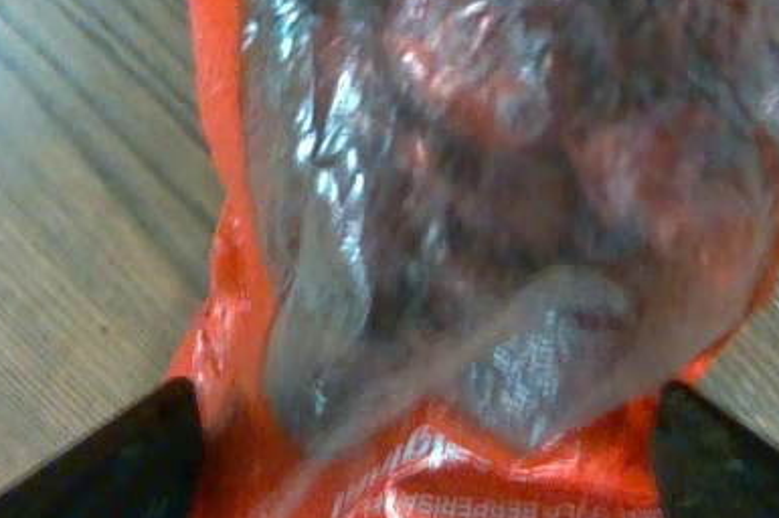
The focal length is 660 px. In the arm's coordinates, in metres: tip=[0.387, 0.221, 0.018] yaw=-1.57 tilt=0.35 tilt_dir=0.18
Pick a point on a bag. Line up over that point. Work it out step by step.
Bag: pixel (547, 13)
Spot straight below the gripper: (421, 414)
Gap right in the picture ≈ 0.017 m
Gap up in the picture ≈ 0.057 m
Picture right, in the arm's axes = (cos(yaw), sin(yaw)) = (cos(-1.57), sin(-1.57)) = (0.001, -1.000)
Picture up, in the arm's axes = (-sin(yaw), cos(yaw)) = (1.000, 0.001)
Move = gap right * picture right + gap up * picture up = 0.017 * (0.001, -1.000) + 0.057 * (1.000, 0.001) = (0.057, -0.017) m
Target = tip + move = (0.387, 0.221) + (0.057, -0.017) = (0.444, 0.204) m
Distance to move = sqrt(0.057^2 + (-0.017)^2) = 0.059 m
Lined up before moving (within 0.02 m)? 0.059 >= 0.02, so no
